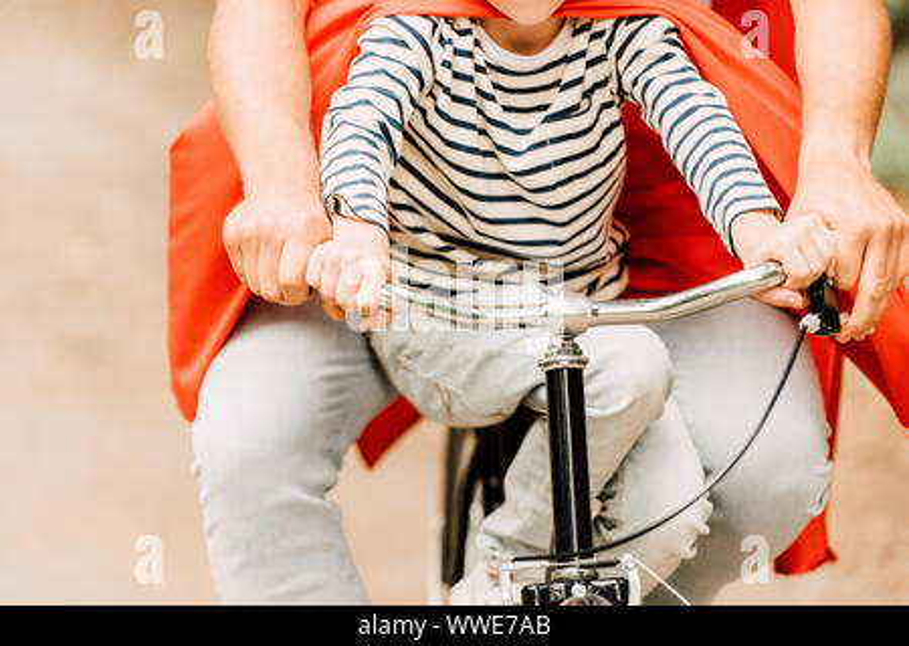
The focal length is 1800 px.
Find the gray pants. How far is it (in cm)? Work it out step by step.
Location: (340, 386)
Endpoints: (200, 459), (825, 428)
Size in pixels = √((825 − 200)² + (459 − 428)²) = 626 px
Physical size ≈ 65.0 cm
Distance = focal length × physical size ÷ size in pixels = 1800 × 65.0 ÷ 626 = 186.9 cm
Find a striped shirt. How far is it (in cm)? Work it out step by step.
Location: (520, 146)
Endpoints: (322, 150), (746, 142)
Size in pixels = √((746 − 322)² + (150 − 142)²) = 424 px
Physical size ≈ 42.2 cm
Distance = focal length × physical size ÷ size in pixels = 1800 × 42.2 ÷ 424 = 179.2 cm
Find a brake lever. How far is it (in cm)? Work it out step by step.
Location: (823, 309)
Endpoints: (821, 336), (825, 277)
Size in pixels = √((825 − 821)² + (336 − 277)²) = 59 px
Physical size ≈ 5.1 cm
Distance = focal length × physical size ÷ size in pixels = 1800 × 5.1 ÷ 59 = 155.6 cm
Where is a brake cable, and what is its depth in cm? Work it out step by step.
Location: (815, 326)
Endpoints: (564, 560), (835, 289)
Size in pixels = √((835 − 564)² + (560 − 289)²) = 383 px
Physical size ≈ 33.5 cm
Distance = focal length × physical size ÷ size in pixels = 1800 × 33.5 ÷ 383 = 157.4 cm
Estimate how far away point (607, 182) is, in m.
1.828
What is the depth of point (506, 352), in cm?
175.7
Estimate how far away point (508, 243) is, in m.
1.828
